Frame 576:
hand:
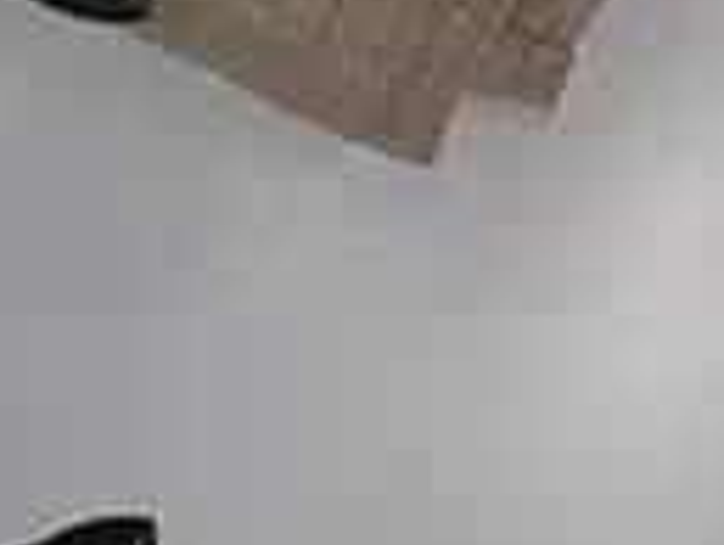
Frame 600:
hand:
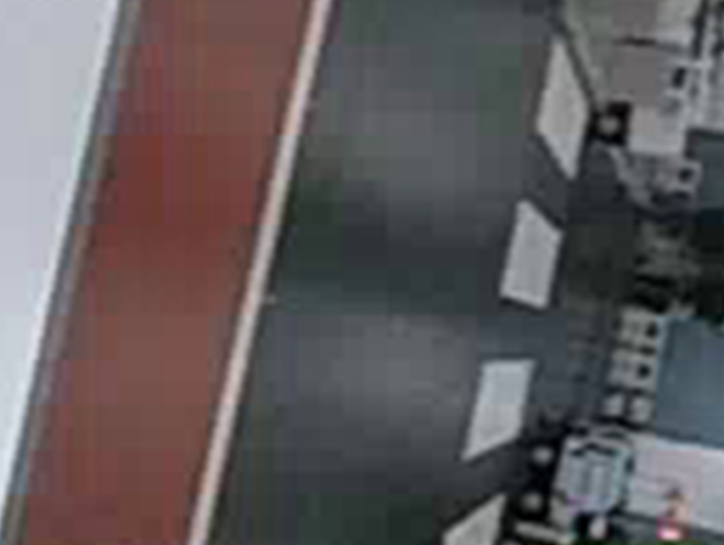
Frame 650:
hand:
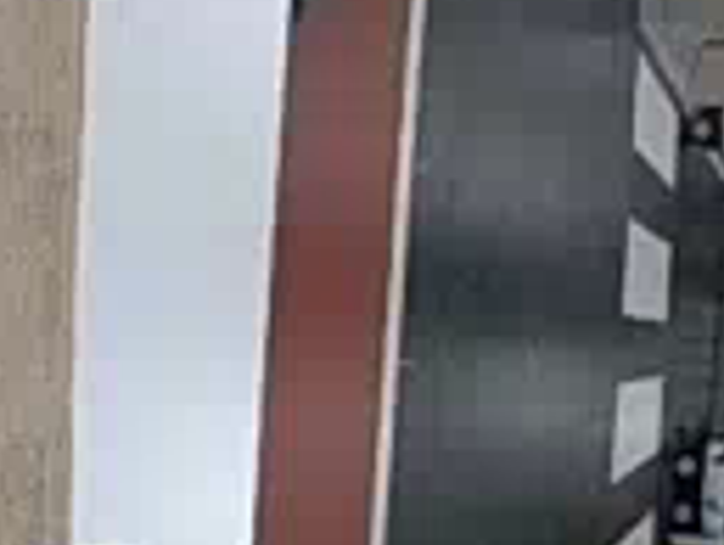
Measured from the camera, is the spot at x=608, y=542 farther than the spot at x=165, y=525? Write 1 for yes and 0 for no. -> 1
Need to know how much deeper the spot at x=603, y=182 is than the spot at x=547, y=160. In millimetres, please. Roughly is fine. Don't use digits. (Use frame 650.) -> One thousand one hundred sixteen millimetres.
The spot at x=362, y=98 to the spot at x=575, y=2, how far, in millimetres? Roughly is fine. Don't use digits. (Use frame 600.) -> Three thousand four hundred sixty-seven millimetres.
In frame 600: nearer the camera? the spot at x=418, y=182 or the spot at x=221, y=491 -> The spot at x=221, y=491.
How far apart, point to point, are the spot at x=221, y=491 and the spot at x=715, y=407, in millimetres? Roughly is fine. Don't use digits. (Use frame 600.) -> Nine thousand one hundred thirty millimetres.
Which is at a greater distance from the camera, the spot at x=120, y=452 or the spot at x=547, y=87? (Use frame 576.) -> The spot at x=120, y=452.
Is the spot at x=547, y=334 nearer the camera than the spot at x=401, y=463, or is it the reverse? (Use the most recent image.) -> The spot at x=401, y=463.
